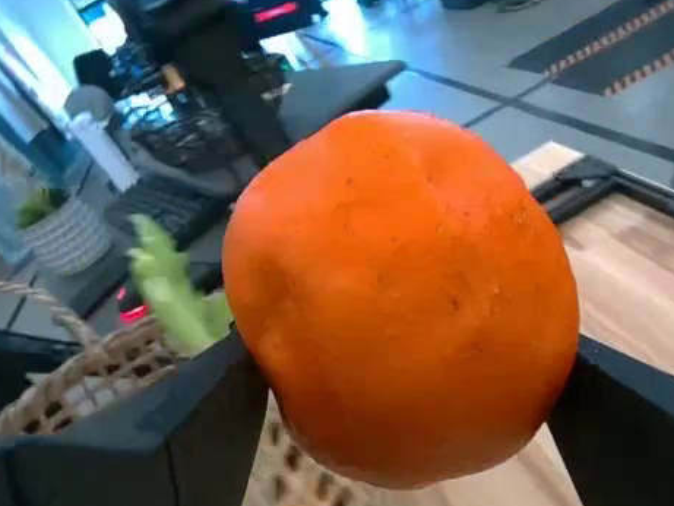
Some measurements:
1. Quick one: how much further out is the spot at pixel [304, 82] than the spot at pixel [184, 214] in centimeters? Use a full sentence.
Behind the spot at pixel [184, 214], at a greater camera distance, sits the spot at pixel [304, 82], by 18 centimetres.
2. Quick one: how much further out is the spot at pixel [179, 218] than the spot at pixel [167, 363] in centimeters? Use a full sentence.
Behind the spot at pixel [167, 363], at a greater camera distance, sits the spot at pixel [179, 218], by 39 centimetres.
3. Quick one: how much further out is the spot at pixel [183, 223] than the spot at pixel [532, 378] in centimeters? Use a full sentence.
Behind the spot at pixel [532, 378], at a greater camera distance, sits the spot at pixel [183, 223], by 81 centimetres.
4. what is distance between the spot at pixel [179, 218] and the spot at pixel [304, 82]
Use centimeters. Use a full sentence.
The Euclidean distance from the spot at pixel [179, 218] to the spot at pixel [304, 82] measures 43 centimetres.
5. Measure the straight-line distance from the spot at pixel [532, 378] to the spot at pixel [184, 214]. Use centimeters. Use a full sentence.
Going straight from the spot at pixel [532, 378] to the spot at pixel [184, 214] covers 89 centimetres.
6. In this picture, how far from the camera is the spot at pixel [421, 66] in centimeters? Use a full sentence.
In camera coordinates, the spot at pixel [421, 66] has a depth of 395 centimetres.
7. The spot at pixel [167, 363] to the spot at pixel [183, 223], how far in centimeters? Use a full sentence.
Taking depth into account, the spot at pixel [167, 363] and the spot at pixel [183, 223] are 43 centimetres apart.
